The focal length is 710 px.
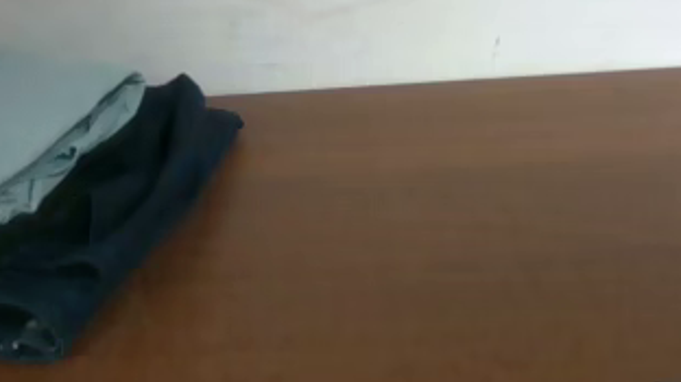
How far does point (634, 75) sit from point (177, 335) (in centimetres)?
45.0

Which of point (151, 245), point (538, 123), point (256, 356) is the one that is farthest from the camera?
point (538, 123)

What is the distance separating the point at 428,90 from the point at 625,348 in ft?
1.03

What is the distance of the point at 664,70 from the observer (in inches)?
24.35

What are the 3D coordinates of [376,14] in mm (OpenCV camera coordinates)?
(30, -148, 593)

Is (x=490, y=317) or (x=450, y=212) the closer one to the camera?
(x=490, y=317)

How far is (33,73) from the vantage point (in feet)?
1.56

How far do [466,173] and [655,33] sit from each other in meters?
0.25

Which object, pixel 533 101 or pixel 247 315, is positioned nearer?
pixel 247 315

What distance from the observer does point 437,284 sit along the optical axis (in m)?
0.39

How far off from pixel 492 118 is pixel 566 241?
163 millimetres

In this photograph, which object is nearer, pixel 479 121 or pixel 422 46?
pixel 479 121

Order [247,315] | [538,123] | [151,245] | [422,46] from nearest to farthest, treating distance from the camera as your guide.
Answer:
[247,315]
[151,245]
[538,123]
[422,46]

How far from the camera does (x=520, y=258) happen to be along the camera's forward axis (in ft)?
1.33

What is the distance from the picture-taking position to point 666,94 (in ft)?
1.89

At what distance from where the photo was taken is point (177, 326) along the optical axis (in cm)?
37.0

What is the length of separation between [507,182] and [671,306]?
138mm

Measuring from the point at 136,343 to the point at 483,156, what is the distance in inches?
10.80

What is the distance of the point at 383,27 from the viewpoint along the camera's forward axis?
0.60m

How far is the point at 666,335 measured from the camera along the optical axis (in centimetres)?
35.0

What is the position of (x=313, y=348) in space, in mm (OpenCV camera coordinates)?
(-14, 78, 353)

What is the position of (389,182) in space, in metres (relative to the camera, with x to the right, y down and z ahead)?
(0.033, -0.006, 0.484)

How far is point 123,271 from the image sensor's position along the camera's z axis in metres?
0.38
